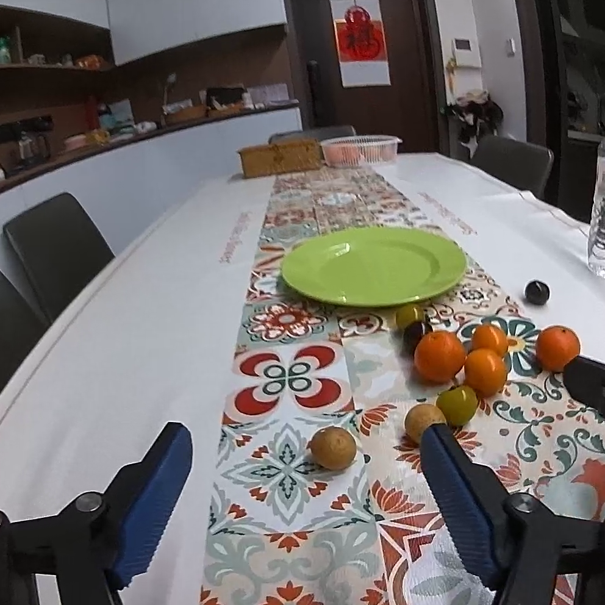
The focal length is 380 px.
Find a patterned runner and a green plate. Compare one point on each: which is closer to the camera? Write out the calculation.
Patterned runner: pixel (338, 593), depth ~ 15.6 cm
Green plate: pixel (375, 266), depth ~ 44.6 cm
Compare the depths: 15.6 < 44.6
Answer: patterned runner
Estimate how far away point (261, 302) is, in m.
0.417
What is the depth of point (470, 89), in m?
1.935
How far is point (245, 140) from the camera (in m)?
1.901
